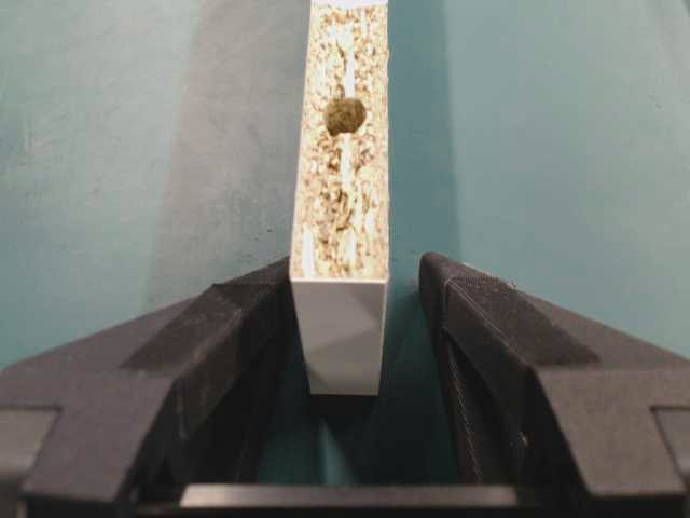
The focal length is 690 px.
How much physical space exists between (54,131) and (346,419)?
102mm

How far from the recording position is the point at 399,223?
155 mm

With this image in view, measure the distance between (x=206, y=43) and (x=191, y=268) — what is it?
6.6cm

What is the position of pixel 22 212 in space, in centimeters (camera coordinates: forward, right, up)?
(15.9, -7.2, 1.0)

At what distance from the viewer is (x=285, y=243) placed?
0.153 metres

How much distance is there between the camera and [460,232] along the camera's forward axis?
0.505ft

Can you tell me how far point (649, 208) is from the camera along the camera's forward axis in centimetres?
15.7

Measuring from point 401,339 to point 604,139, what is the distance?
0.070 meters

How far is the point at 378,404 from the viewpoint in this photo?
13.7 centimetres

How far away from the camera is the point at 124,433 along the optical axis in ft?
0.235

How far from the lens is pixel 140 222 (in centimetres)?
15.7

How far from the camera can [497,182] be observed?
160 millimetres

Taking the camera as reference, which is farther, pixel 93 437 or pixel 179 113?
pixel 179 113

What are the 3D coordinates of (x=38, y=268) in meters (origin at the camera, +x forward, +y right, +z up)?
(0.152, -0.066, -0.003)

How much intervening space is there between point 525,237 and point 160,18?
0.370 ft

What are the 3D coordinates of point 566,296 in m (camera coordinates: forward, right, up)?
(0.148, 0.050, -0.009)

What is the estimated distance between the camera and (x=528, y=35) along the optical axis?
183mm

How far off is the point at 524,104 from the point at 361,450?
0.095m

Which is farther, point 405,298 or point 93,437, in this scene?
point 405,298

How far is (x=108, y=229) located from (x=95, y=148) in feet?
0.078
